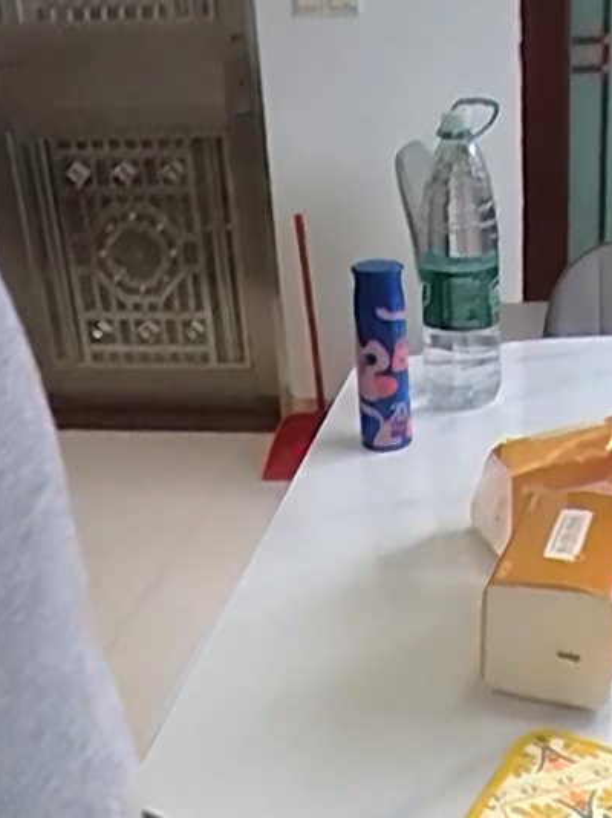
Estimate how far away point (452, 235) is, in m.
1.10
